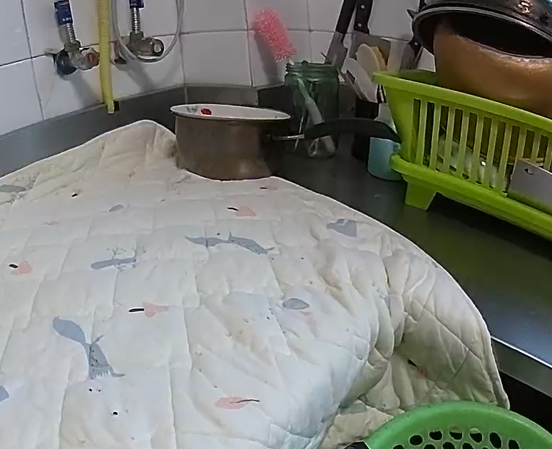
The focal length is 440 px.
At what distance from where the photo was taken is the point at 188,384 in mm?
283

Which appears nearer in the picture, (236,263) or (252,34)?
(236,263)

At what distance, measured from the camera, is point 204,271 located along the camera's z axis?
41.6 centimetres

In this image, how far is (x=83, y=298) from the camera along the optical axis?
0.369 meters

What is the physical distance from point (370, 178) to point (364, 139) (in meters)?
0.111

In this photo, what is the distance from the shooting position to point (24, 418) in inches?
9.44

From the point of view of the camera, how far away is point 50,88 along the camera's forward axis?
0.607 m

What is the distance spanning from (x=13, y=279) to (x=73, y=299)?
9.4 centimetres

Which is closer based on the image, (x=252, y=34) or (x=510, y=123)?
(x=510, y=123)

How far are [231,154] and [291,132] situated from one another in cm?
10.3

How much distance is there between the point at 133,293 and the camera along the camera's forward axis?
0.379 meters

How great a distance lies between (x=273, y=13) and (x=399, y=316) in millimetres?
563

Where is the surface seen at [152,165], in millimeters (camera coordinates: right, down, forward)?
(-203, -104, 717)

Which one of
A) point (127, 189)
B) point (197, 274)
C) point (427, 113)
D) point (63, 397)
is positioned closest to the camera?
point (63, 397)

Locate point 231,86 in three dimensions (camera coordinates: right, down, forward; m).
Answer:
(-0.071, -0.259, 0.793)

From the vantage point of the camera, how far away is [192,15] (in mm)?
767

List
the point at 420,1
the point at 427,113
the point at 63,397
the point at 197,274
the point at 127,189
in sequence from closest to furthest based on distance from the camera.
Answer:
1. the point at 63,397
2. the point at 197,274
3. the point at 427,113
4. the point at 127,189
5. the point at 420,1

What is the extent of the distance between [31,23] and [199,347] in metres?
0.559

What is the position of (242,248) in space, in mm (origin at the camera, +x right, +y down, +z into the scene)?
(-35, 25, 459)

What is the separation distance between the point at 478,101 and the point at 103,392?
0.509 metres

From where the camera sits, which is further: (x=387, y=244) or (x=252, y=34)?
(x=252, y=34)

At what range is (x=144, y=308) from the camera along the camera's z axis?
1.182ft

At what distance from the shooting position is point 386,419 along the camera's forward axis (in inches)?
18.54
